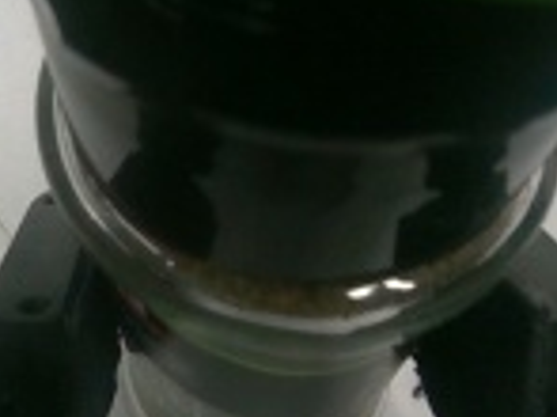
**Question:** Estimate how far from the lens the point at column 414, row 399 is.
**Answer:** ~13.6 centimeters

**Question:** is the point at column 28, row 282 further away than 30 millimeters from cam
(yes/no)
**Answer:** yes

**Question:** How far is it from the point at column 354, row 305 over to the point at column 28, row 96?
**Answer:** ~11.6 centimeters

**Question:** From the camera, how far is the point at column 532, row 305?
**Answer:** ~7.6 centimeters

